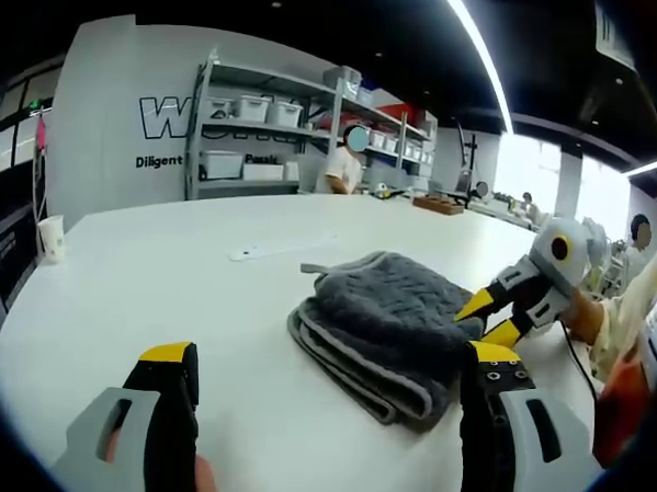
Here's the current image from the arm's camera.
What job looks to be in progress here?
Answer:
Folding a towel
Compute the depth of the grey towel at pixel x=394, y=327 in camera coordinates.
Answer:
Approximately 0.17 meters.
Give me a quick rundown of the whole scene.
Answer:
Black, grey and yellow grippers are working around a folded dark grey towel on a big white table. A paper cup sits off to the left, and behind the table there are metal shelves with white bins against a wall with lettering. A few people are in the background of a bright room with a dark ceiling and strip lights.
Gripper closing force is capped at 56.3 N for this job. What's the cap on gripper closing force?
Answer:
56.3 N
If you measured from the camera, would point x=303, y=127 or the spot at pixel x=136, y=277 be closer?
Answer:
The spot at pixel x=136, y=277.
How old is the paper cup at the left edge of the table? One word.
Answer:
Unknown
